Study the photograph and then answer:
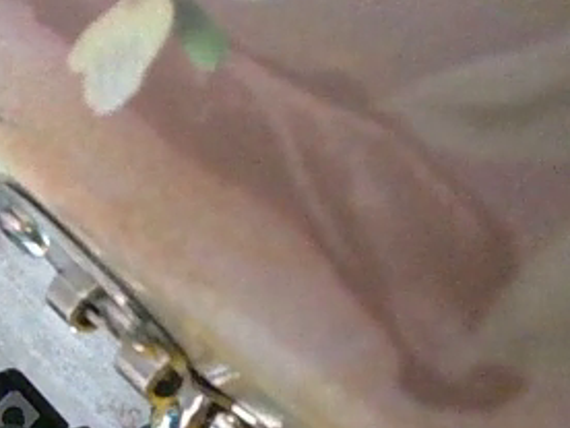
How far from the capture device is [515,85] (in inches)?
2.62

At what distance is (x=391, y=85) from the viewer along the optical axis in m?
0.071

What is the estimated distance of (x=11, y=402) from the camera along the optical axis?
0.188 m

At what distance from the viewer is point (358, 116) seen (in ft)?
0.233

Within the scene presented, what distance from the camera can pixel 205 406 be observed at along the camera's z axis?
75 millimetres

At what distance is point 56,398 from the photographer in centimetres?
41.4
